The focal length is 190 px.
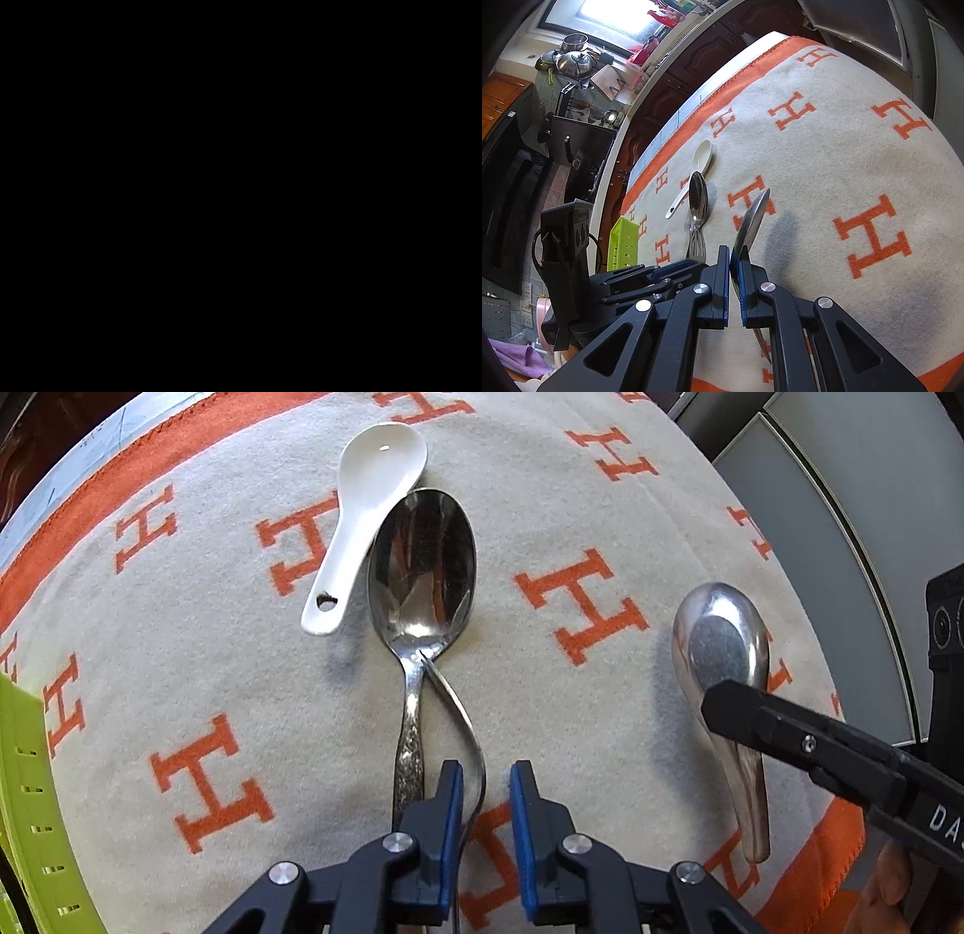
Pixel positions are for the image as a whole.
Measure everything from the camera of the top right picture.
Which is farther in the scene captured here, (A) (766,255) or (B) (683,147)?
(B) (683,147)

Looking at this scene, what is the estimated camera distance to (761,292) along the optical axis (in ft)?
0.26

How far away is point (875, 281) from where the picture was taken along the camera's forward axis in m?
0.09

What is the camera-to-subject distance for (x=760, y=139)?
7.72 inches

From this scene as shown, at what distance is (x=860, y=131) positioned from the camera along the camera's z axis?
0.385 ft

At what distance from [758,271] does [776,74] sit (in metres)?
0.26

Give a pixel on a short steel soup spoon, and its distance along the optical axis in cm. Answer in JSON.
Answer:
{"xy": [753, 217], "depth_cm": 12.7}

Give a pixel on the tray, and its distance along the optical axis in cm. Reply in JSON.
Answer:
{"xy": [623, 241], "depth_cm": 33.9}

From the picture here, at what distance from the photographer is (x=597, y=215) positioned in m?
0.55

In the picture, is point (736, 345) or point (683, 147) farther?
point (683, 147)

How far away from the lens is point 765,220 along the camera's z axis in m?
0.16

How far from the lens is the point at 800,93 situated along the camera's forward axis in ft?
0.57

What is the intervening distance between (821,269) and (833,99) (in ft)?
0.52

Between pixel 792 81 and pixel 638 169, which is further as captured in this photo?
pixel 638 169

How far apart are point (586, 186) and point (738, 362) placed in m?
1.02

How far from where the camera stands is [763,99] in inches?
8.36

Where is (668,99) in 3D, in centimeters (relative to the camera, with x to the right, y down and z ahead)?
(-34.5, -59.0, 84.3)

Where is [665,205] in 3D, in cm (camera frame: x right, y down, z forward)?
(-11.8, -0.4, 31.4)

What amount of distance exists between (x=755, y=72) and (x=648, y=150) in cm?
42.5
